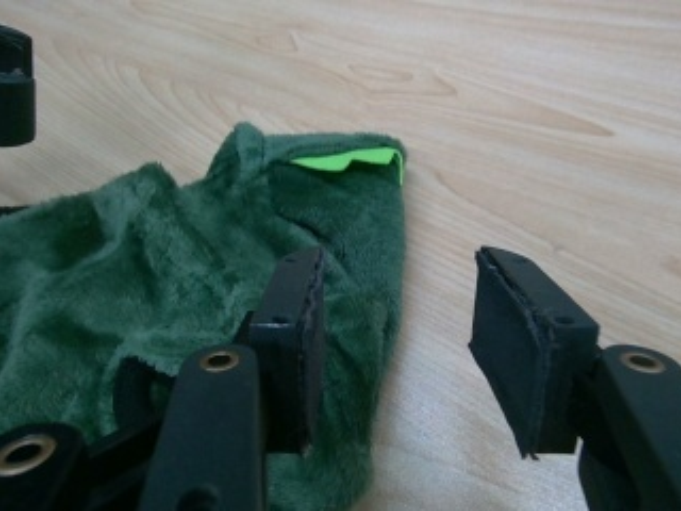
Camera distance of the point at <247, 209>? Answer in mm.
Somewhere near 183 millimeters.
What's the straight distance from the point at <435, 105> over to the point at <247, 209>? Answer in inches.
It's about 4.0 inches.
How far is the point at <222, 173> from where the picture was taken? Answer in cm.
That's 20.5 centimeters.
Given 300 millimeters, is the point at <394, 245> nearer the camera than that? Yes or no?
yes
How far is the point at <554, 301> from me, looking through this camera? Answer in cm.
Approximately 7.7 centimeters.
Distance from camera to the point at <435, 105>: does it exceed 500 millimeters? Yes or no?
no
